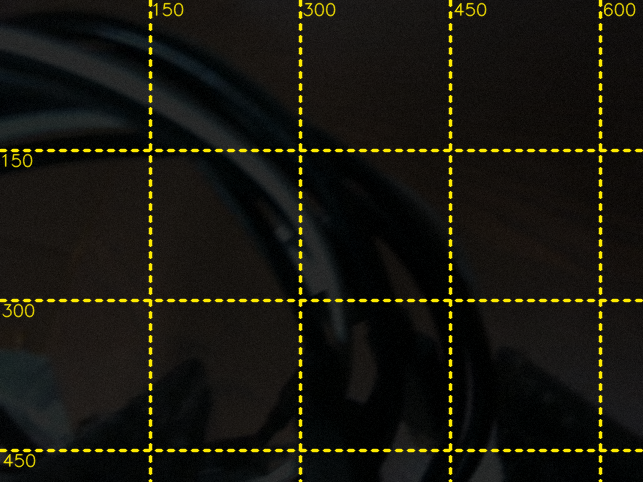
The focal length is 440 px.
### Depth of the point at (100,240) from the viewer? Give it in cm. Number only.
78.9

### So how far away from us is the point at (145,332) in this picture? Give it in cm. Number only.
56.4

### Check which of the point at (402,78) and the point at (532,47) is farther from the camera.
point at (402,78)

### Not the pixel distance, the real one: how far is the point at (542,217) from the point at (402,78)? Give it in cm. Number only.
17.4

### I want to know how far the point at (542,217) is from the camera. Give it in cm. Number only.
24.3

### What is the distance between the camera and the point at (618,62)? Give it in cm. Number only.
23.4

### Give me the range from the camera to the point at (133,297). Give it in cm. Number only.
61.8

